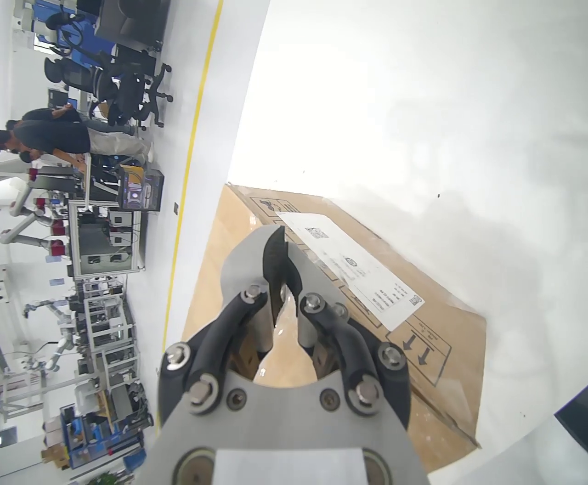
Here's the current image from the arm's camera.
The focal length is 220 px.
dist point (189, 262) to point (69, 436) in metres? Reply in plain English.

The distance from point (189, 262) to point (69, 436) is 5.08 m.

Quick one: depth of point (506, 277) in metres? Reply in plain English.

The depth of point (506, 277) is 0.19 m.

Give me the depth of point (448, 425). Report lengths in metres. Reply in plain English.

Point (448, 425) appears at a camera distance of 0.09 m.

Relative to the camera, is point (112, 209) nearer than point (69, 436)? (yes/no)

Yes

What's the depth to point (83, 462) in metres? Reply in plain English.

The depth of point (83, 462) is 3.62 m.

